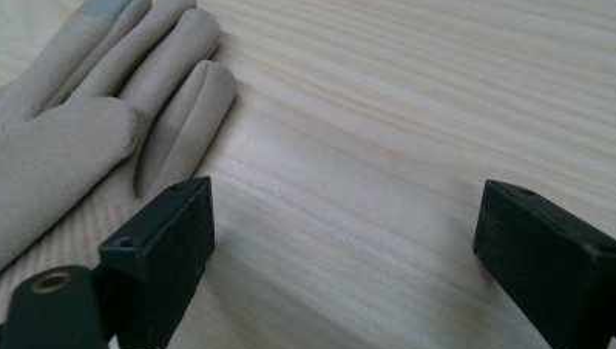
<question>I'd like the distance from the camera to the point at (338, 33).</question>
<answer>~14.8 centimeters.</answer>
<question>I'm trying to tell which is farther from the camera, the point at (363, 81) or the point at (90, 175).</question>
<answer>The point at (363, 81).</answer>
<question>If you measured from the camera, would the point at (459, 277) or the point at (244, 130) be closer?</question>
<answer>The point at (459, 277).</answer>
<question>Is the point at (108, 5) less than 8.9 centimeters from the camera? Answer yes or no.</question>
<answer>No.</answer>
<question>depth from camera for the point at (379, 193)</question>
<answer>~11.2 centimeters.</answer>
